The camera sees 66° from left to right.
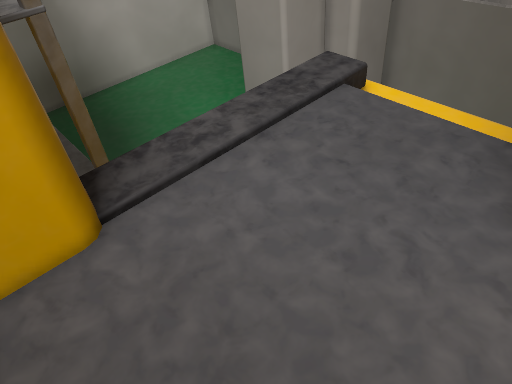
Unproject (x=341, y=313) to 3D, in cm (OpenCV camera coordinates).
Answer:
(11.1, 15.8, 51.1)

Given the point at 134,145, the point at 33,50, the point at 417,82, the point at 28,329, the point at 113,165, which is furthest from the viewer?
the point at 33,50

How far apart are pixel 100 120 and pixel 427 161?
1.885 metres

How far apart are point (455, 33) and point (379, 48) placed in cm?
29.0

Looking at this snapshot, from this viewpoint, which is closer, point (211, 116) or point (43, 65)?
point (211, 116)

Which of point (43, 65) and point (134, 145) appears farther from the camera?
point (43, 65)

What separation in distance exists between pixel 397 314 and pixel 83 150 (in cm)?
181.9

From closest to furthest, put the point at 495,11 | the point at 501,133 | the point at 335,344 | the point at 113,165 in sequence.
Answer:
the point at 335,344, the point at 113,165, the point at 501,133, the point at 495,11

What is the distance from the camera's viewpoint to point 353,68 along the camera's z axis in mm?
987

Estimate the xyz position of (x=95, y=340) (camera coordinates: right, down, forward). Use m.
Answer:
(-0.210, 0.194, 0.514)

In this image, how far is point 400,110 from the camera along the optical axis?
859 mm

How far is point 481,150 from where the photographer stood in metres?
0.733

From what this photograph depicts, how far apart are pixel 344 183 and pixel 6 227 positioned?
0.526 m

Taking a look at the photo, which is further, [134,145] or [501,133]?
[134,145]

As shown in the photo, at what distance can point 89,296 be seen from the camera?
566mm

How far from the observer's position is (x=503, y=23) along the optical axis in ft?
4.654

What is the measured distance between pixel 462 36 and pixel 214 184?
4.422 ft

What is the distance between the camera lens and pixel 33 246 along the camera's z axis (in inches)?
22.55

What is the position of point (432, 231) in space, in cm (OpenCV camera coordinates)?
(26.9, 6.0, 59.9)

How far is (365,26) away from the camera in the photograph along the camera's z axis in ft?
4.913

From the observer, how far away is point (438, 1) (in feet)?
5.075

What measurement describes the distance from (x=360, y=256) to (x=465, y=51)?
4.490 feet

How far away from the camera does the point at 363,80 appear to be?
102.6cm
